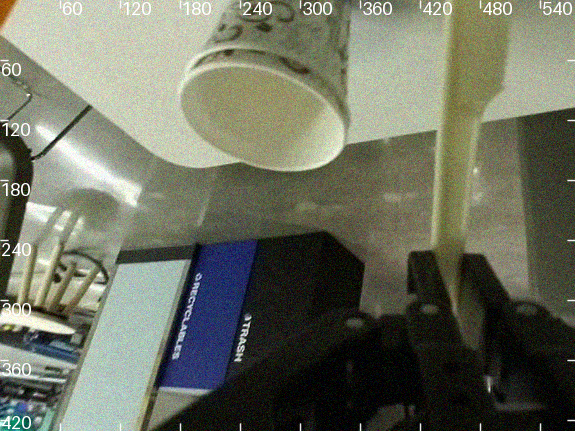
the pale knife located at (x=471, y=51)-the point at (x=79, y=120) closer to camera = The pale knife located at (x=471, y=51).
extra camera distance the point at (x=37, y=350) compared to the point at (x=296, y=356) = 410 cm.
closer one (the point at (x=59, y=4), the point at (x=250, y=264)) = The point at (x=59, y=4).
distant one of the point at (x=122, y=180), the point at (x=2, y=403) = The point at (x=2, y=403).
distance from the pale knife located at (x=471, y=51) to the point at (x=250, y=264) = 249 cm.
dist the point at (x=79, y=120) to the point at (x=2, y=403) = 497 cm.
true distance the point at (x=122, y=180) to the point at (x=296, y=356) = 238 cm.
